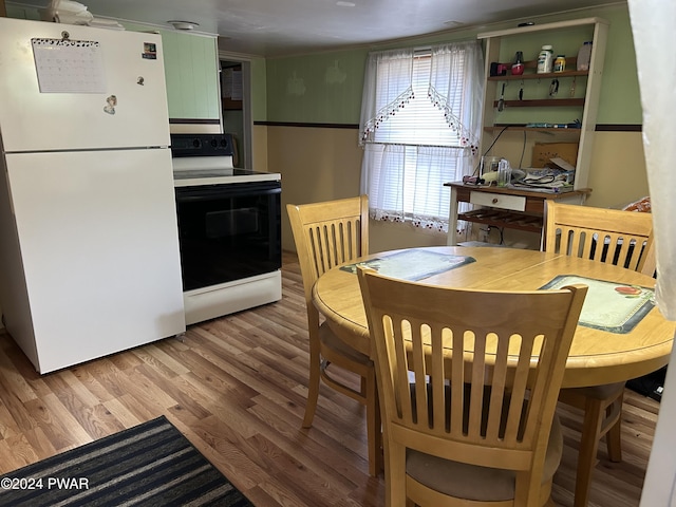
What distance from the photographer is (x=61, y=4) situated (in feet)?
7.52

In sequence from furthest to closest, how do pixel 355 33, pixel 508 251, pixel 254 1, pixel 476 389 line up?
pixel 355 33
pixel 254 1
pixel 508 251
pixel 476 389

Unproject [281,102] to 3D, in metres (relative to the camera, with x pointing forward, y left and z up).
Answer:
(5.14, 0.61, 1.63)

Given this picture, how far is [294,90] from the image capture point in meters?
4.97

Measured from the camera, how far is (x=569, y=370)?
3.59ft

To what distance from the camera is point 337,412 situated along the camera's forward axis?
87.2 inches

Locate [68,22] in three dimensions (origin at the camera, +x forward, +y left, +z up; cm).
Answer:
(231, 132, 113)

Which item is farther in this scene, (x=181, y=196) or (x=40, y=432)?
(x=181, y=196)

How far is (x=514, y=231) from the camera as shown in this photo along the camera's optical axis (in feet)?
11.4

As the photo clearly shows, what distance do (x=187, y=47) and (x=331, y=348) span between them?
2.80 meters

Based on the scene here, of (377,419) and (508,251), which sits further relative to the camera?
(508,251)

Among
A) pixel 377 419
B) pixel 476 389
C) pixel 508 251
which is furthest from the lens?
pixel 508 251

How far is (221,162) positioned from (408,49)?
70.0 inches

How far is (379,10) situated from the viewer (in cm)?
288

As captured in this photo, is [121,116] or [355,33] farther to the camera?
[355,33]

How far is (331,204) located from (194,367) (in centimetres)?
125

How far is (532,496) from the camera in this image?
108cm

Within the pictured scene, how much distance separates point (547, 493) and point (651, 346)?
0.45m

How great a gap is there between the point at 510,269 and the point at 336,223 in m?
0.76

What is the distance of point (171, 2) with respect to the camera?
2799mm

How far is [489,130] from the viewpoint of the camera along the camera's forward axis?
345cm

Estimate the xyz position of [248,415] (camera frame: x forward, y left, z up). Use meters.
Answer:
(2.18, 0.41, -0.74)

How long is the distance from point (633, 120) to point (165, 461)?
122 inches
